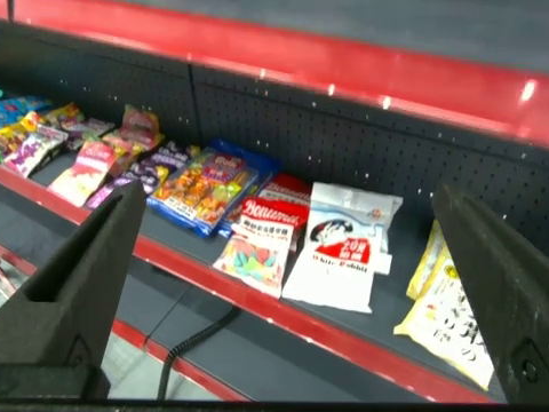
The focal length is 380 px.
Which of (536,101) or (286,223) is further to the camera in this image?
(286,223)

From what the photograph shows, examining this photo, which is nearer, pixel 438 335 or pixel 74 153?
pixel 438 335

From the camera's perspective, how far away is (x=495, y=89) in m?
0.251

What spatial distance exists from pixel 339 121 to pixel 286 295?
32.8 cm

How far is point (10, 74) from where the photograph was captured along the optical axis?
1.118m

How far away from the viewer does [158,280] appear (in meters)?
1.083

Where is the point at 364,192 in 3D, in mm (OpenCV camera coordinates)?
(161, -23, 678)

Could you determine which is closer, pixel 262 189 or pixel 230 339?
pixel 262 189

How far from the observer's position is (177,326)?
0.992 metres

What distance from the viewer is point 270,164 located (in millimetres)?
797

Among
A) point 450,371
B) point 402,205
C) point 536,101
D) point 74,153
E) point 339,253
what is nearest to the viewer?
point 536,101

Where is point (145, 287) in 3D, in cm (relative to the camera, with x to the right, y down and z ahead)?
(-37.2, 23.9, 107.0)

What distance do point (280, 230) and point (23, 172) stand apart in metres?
0.610

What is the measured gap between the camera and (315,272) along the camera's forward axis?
0.603m

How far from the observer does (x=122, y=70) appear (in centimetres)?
86.9

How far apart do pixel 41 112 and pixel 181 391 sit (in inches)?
33.56

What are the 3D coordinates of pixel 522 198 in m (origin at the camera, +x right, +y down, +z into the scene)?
(0.404, -0.012, 0.624)

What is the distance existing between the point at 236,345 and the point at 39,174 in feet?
2.048

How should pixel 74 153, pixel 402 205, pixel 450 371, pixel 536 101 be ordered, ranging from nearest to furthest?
pixel 536 101, pixel 450 371, pixel 402 205, pixel 74 153

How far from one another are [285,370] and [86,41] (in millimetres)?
919

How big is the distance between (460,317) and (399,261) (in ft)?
0.435

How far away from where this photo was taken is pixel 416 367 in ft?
1.747

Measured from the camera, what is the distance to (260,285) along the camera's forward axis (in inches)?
23.75
